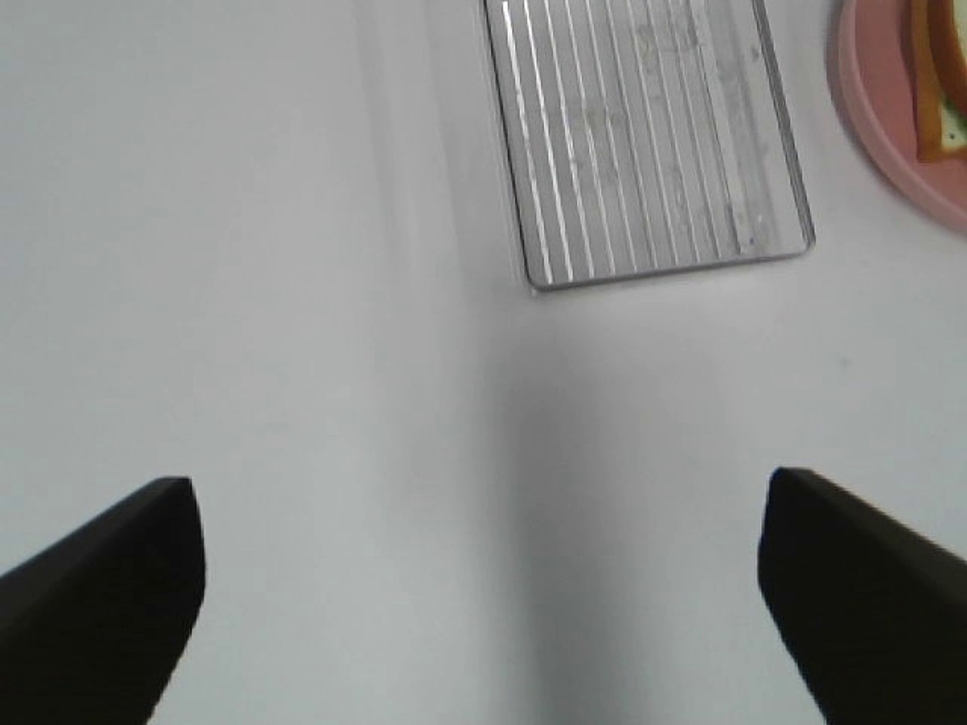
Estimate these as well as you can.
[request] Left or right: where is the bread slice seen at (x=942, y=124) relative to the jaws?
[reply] right
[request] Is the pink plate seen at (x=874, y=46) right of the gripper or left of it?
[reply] right
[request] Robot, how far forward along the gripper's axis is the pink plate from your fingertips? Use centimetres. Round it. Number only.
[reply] 33
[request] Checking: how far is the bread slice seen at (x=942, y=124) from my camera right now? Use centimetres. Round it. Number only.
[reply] 38
